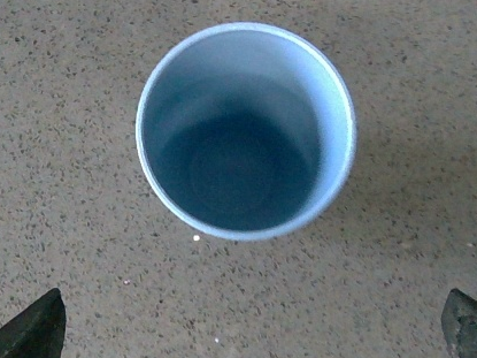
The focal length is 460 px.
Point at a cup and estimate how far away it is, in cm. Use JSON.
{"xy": [215, 167], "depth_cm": 26.6}
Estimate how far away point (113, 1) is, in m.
0.281
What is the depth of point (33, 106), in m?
0.272
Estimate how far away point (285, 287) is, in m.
0.261
